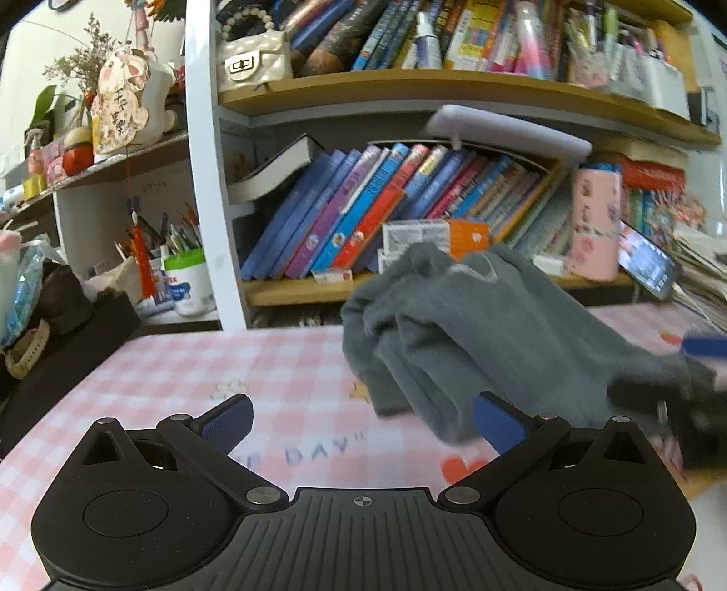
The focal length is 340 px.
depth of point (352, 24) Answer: I'd estimate 366 mm.
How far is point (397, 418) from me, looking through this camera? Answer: Estimated at 265 mm.
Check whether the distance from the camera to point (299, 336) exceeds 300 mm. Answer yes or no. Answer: Yes
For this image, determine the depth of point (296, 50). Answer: I'd say 384 mm.
